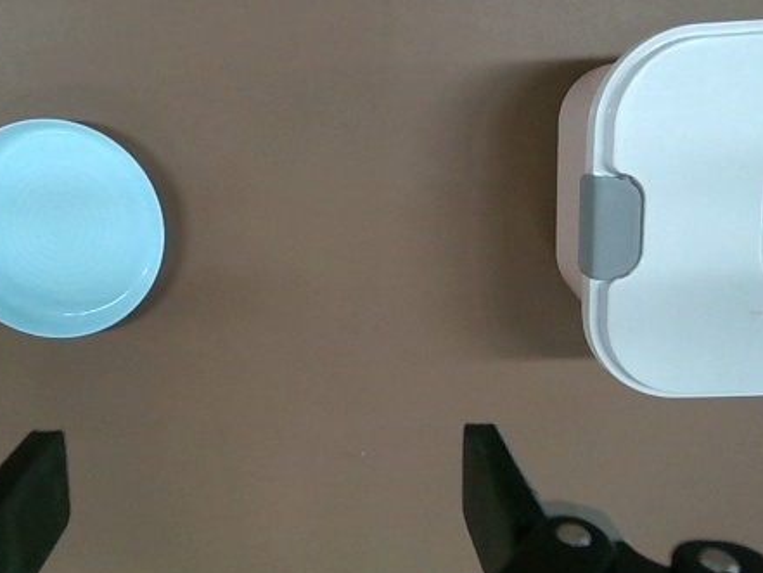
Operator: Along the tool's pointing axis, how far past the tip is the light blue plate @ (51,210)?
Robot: Roughly 39.8 cm.
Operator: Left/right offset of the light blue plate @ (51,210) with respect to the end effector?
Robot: 20.9 cm to the left, approximately.
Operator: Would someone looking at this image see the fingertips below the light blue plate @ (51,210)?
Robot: Yes.
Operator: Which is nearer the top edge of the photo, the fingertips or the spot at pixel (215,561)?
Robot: The fingertips are nearer the top of the photo than the spot at pixel (215,561).
